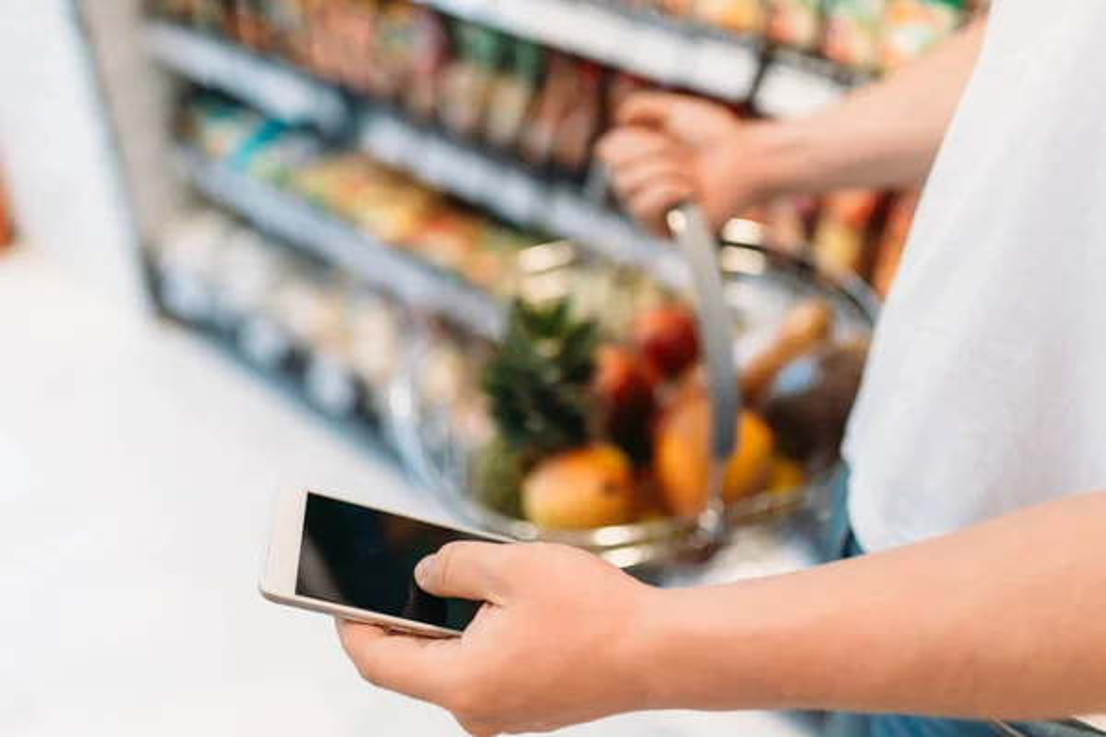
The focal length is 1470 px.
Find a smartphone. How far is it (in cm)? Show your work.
Location: (360, 564)
Endpoints: (270, 533), (480, 607)
Span in the image = √((480 − 270)² + (607 − 533)²) = 223 px
Physical span ≈ 11.6 cm
Distance = focal length × physical span ÷ span in the image = 1470 × 11.6 ÷ 223 = 76.5 cm
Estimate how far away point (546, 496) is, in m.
1.01
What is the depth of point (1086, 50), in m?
0.68
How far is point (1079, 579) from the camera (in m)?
0.63
